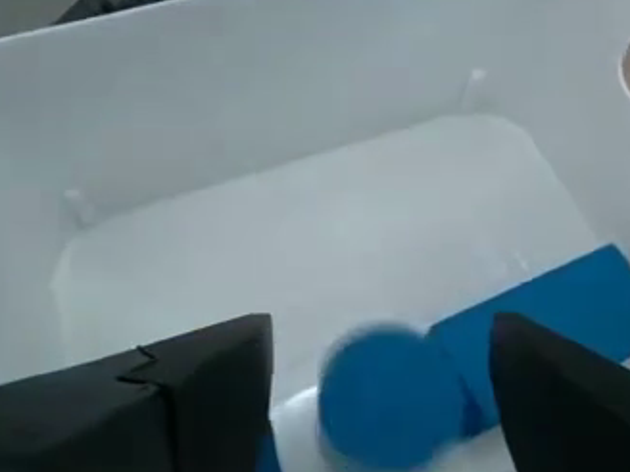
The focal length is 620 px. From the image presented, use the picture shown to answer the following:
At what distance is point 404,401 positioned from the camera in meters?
0.130

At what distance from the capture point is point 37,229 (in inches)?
7.44

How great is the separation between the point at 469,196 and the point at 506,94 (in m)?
0.041

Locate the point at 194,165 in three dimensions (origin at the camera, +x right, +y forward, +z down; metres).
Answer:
(-0.040, 0.210, -0.024)

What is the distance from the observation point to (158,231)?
216mm

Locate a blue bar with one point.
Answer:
[557,323]

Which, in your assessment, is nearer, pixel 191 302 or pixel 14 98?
pixel 14 98

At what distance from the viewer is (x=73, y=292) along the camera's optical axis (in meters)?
0.204

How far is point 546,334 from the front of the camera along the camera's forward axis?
0.306ft

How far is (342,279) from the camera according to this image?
211mm

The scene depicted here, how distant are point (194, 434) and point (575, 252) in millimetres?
181

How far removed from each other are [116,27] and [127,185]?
5.9 cm

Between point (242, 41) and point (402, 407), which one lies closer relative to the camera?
point (402, 407)

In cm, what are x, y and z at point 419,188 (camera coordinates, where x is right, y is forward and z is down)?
(3.8, 22.6, -1.7)

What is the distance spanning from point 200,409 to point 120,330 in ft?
0.460

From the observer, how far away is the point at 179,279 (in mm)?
209

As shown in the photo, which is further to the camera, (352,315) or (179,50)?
(352,315)

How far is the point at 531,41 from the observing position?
202 mm

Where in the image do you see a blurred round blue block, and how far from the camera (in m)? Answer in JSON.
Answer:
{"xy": [379, 400], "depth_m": 0.130}
